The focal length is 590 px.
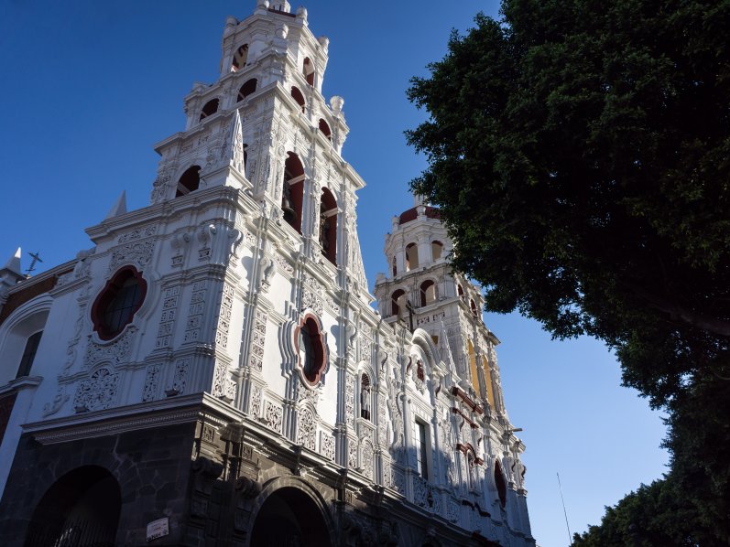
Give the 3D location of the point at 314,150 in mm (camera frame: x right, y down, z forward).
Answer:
(-1733, -4228, 20267)

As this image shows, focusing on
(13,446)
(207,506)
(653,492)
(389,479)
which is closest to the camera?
(207,506)

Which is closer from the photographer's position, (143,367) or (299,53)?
(143,367)

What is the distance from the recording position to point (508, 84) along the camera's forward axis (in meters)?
11.8

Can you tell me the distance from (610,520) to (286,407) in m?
19.0

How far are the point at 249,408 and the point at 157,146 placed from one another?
11.5 metres

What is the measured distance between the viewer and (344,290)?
712 inches

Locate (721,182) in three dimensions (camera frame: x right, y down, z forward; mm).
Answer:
(5416, -1386, 9100)

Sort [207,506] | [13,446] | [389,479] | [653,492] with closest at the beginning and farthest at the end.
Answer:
1. [207,506]
2. [13,446]
3. [389,479]
4. [653,492]

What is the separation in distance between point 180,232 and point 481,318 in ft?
68.8

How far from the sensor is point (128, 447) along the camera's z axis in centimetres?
1128

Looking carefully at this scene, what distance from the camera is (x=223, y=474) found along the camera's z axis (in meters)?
11.1

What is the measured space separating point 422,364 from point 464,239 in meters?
10.5

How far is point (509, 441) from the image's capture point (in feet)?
93.5

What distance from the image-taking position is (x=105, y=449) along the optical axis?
11.5 m

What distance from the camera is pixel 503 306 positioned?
1310 cm

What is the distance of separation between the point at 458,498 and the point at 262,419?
441 inches

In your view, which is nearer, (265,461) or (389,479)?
(265,461)

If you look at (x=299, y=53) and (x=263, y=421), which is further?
(x=299, y=53)

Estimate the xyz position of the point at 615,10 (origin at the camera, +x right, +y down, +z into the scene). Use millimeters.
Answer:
(4233, -4460, 10101)

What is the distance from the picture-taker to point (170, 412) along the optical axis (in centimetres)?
1109

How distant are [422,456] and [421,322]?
9.98m

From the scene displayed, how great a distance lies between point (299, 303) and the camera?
622 inches
